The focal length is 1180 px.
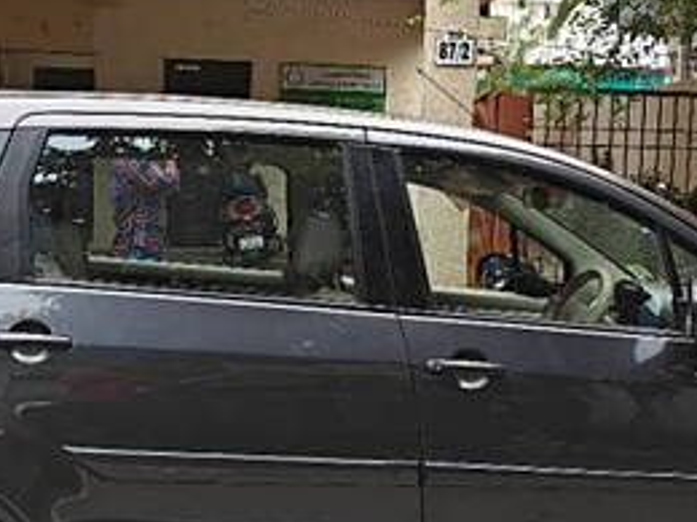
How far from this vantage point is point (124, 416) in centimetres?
329

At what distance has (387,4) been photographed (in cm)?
1397

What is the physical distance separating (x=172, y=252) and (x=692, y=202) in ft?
20.1

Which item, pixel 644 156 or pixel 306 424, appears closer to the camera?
pixel 306 424

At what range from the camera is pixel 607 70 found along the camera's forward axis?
797 centimetres

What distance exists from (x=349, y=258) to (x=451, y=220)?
60 cm

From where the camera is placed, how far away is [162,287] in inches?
133

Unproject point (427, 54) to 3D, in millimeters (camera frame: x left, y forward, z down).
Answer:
(-627, 9346, -1642)

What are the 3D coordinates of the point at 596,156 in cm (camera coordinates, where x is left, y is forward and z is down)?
(-181, 865, -77)

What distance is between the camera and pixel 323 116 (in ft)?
11.9

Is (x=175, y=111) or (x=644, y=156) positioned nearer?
(x=175, y=111)

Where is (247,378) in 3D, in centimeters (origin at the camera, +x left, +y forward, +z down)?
(28, 335, 33)

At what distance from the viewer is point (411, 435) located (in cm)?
344

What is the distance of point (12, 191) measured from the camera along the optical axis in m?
3.36

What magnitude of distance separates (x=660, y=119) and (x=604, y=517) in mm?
5511

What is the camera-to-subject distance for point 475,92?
9462 millimetres

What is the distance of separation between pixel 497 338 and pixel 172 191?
106cm

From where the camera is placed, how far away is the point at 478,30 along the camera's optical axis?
31.3 feet

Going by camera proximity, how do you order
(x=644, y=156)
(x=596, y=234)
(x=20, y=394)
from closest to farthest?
1. (x=20, y=394)
2. (x=596, y=234)
3. (x=644, y=156)

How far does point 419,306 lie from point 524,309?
50cm

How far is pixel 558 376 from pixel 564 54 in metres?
5.15

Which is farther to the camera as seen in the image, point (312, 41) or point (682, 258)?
point (312, 41)

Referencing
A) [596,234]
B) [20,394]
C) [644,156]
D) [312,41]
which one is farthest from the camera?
[312,41]
